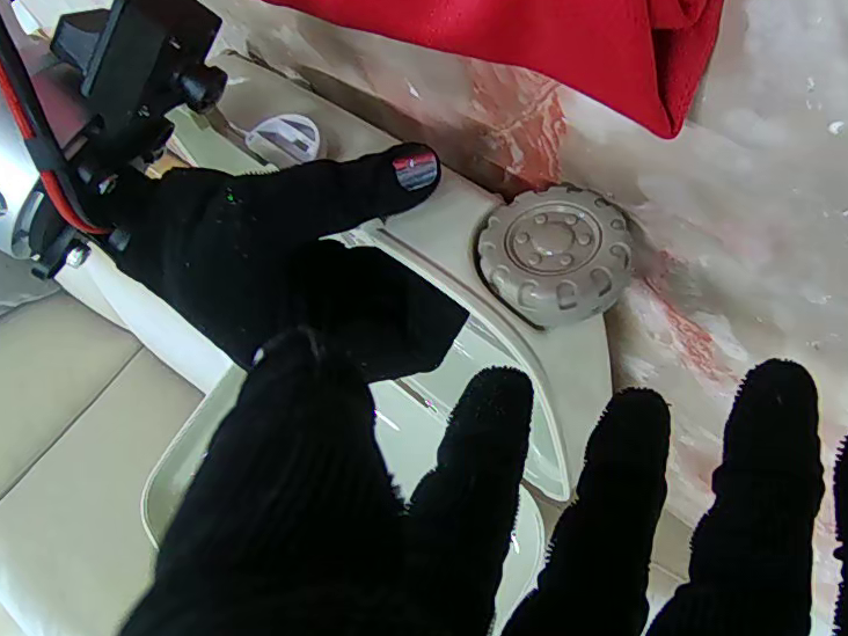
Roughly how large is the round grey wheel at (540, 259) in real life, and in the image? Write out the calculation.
Physical size ≈ 5.4 cm
Opposite edges: (482, 272), (632, 240)
Apparent size = √((632 - 482)² + (272 - 240)²) = 153 px
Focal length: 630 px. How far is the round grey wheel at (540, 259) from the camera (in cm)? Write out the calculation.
Depth = focal length × physical size / apparent size = 630 × 5.4 / 153 = 22.2 cm
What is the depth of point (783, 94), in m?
0.157
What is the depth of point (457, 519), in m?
0.118
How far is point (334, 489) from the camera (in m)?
0.065
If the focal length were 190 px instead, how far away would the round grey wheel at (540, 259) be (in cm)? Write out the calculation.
Depth = focal length × physical size / apparent size = 190 × 5.4 / 153 = 6.7 cm
